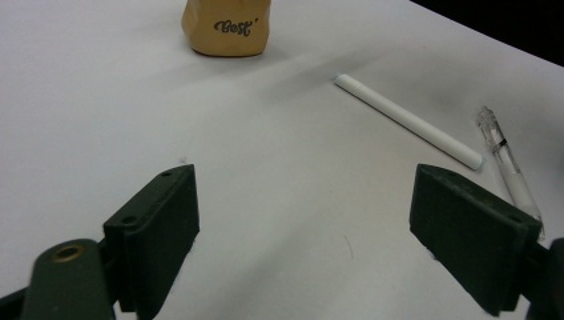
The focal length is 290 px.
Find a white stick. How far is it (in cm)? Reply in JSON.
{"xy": [438, 138], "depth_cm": 23.8}
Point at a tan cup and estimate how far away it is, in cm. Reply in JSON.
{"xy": [224, 23], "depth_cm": 25.1}
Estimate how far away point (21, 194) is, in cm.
15.4
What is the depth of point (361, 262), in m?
0.161
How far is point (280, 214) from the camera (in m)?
0.174
